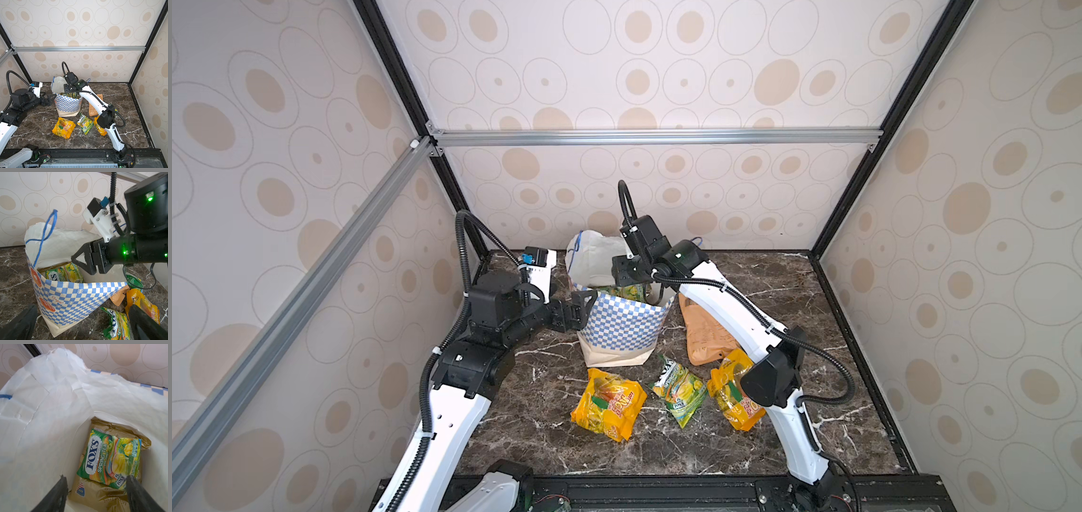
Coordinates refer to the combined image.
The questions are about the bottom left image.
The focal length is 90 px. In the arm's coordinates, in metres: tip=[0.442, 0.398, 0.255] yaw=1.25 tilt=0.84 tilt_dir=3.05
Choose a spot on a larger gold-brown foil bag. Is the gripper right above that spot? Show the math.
Larger gold-brown foil bag: pixel (108, 499)
Where the gripper would land: (111, 469)
Error right in the image: about -0.014 m
Error up in the image: about -0.069 m
Image right, in the arm's axes = (cos(yaw), sin(yaw)) = (cos(1.25), sin(1.25)) = (0.315, 0.949)
Image up, in the arm's axes = (-sin(yaw), cos(yaw)) = (-0.949, 0.315)
Move = error right * image right + error up * image up = -0.014 * (0.315, 0.949) + (-0.069) * (-0.949, 0.315) = (0.061, -0.035) m
Goal = tip + move = (0.442, 0.398) + (0.061, -0.035) = (0.503, 0.363) m
Distance to move = sqrt(0.061^2 + (-0.035)^2) = 0.070 m
Lined up (within 0.02 m)? 0.070 >= 0.02, so no
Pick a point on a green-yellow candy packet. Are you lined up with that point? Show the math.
Green-yellow candy packet: pixel (108, 459)
Where the gripper would land: (111, 469)
Error right in the image: about -0.006 m
Error up in the image: about 0.024 m
Image right, in the arm's axes = (cos(yaw), sin(yaw)) = (cos(1.25), sin(1.25)) = (0.315, 0.949)
Image up, in the arm's axes = (-sin(yaw), cos(yaw)) = (-0.949, 0.315)
Move = error right * image right + error up * image up = -0.006 * (0.315, 0.949) + 0.024 * (-0.949, 0.315) = (-0.025, 0.002) m
Goal = tip + move = (0.442, 0.398) + (-0.025, 0.002) = (0.417, 0.400) m
Distance to move = sqrt((-0.025)^2 + 0.002^2) = 0.025 m
Lined up (within 0.02 m)? 0.025 >= 0.02, so no
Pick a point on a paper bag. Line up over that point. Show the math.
Paper bag: pixel (50, 413)
Where the gripper would land: (111, 469)
Error right in the image: about -0.101 m
Error up in the image: about 0.100 m
Image right, in the arm's axes = (cos(yaw), sin(yaw)) = (cos(1.25), sin(1.25)) = (0.315, 0.949)
Image up, in the arm's axes = (-sin(yaw), cos(yaw)) = (-0.949, 0.315)
Move = error right * image right + error up * image up = -0.101 * (0.315, 0.949) + 0.100 * (-0.949, 0.315) = (-0.127, -0.064) m
Goal = tip + move = (0.442, 0.398) + (-0.127, -0.064) = (0.315, 0.334) m
Distance to move = sqrt((-0.127)^2 + (-0.064)^2) = 0.142 m
Lined up before the move (within 0.02 m)? 0.142 >= 0.02, so no
